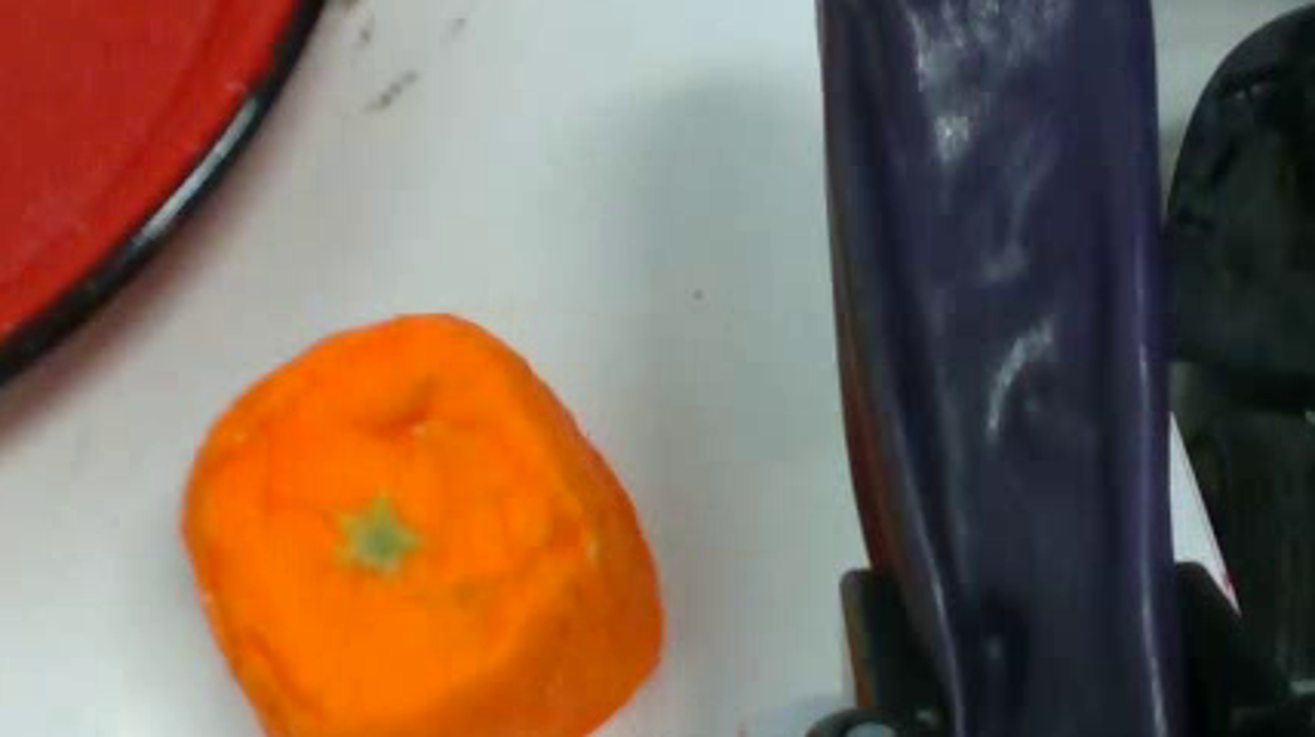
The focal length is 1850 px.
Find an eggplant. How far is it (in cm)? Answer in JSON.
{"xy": [1000, 305], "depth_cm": 17.2}
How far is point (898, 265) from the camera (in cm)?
17.4
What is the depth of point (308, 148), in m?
0.298
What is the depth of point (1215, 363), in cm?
72.0
